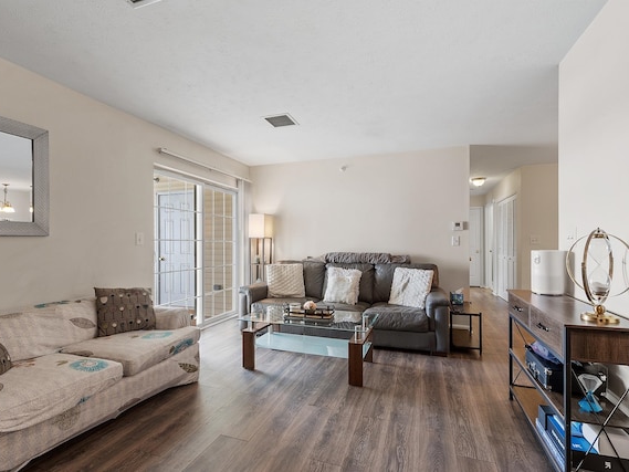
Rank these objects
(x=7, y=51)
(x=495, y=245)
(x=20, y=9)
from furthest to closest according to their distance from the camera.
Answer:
(x=495, y=245) → (x=7, y=51) → (x=20, y=9)

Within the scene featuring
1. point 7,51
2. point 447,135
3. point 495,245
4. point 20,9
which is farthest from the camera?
point 495,245

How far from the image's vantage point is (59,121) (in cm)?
251

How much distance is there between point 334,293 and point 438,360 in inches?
52.8

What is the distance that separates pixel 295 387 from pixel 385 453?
95 centimetres

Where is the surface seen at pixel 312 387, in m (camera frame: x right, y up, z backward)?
(-0.02, -1.21, -2.52)

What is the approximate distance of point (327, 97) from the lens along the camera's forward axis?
8.89 ft

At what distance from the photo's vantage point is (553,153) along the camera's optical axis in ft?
14.1

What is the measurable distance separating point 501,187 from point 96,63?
679 centimetres

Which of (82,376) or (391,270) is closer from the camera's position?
(82,376)

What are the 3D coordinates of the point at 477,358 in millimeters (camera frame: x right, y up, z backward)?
(1618, -1221, -3115)

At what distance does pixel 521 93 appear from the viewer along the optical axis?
2.60 meters

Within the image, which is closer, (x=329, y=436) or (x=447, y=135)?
(x=329, y=436)

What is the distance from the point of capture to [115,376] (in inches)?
76.3

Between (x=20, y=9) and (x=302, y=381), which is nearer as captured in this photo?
(x=20, y=9)

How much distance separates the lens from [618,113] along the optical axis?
4.99 feet

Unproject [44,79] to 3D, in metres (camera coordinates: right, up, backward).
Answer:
(-2.03, 1.18, -2.41)

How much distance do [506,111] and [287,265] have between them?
9.86 feet

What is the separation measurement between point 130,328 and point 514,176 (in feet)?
19.8

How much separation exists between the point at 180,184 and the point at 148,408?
258 centimetres

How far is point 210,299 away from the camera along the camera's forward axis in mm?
4379

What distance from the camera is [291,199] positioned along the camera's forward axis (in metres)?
4.91

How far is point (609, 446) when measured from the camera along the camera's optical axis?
53.4 inches
